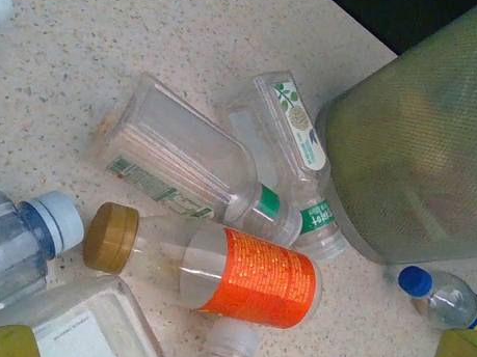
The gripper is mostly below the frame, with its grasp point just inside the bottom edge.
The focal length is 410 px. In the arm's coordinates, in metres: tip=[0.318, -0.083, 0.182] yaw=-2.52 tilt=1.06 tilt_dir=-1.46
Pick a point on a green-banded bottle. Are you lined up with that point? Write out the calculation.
Green-banded bottle: at (297, 174)
Where the gripper would land if lowered vertically: (61, 355)
Error right in the image ≈ 0.161 m
Error up in the image ≈ 0.138 m
Image right, in the arm's axes = (cos(yaw), sin(yaw)) = (cos(-2.52), sin(-2.52)) = (-0.813, -0.582)
Image up, in the arm's axes = (-sin(yaw), cos(yaw)) = (0.582, -0.813)
Move = error right * image right + error up * image up = 0.161 * (-0.813, -0.582) + 0.138 * (0.582, -0.813) = (-0.051, -0.206) m
Goal = tip + move = (0.318, -0.083) + (-0.051, -0.206) = (0.267, -0.289) m
Length of the move = sqrt((-0.051)^2 + (-0.206)^2) = 0.212 m
Lined up (within 0.02 m)? 0.212 >= 0.02, so no
